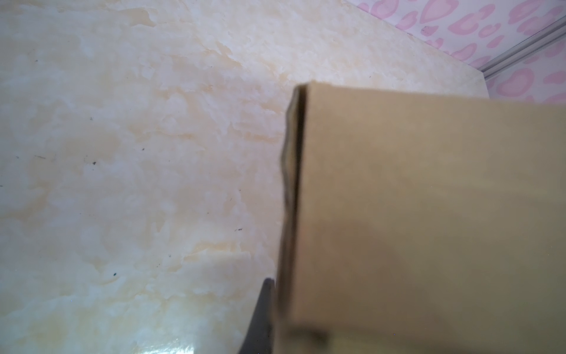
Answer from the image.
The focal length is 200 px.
Using depth, how far is point <245, 270> from point <179, 266> in mm?
About 73 millimetres, straight-line.
Using depth, how far is point <73, 259> from point <44, 308> in mm?
About 40 millimetres, straight-line.
Using depth, how far is point <397, 54> from point <180, 27> in mm?
About 461 millimetres, straight-line.
Find the distance between point <180, 27> and the camera. (in mm)
It's 287 millimetres away.
Let me know the depth of point <179, 266>. (in mm)
Roughly 218 millimetres.
In this image, is point <73, 259> over 300 millimetres away from the camera? Write 1 for yes and 0 for no.
0
Point <44, 308> — depth in mm?
Roughly 175 millimetres from the viewpoint.
